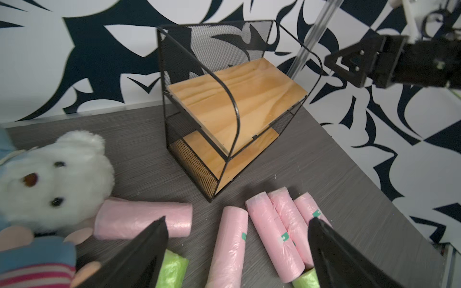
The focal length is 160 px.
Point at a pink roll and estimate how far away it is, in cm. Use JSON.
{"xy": [285, 258], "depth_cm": 28.8}
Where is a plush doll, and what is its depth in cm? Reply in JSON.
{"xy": [56, 179], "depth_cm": 20.6}
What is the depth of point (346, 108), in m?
0.616
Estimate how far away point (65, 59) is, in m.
0.311
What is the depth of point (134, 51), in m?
0.367
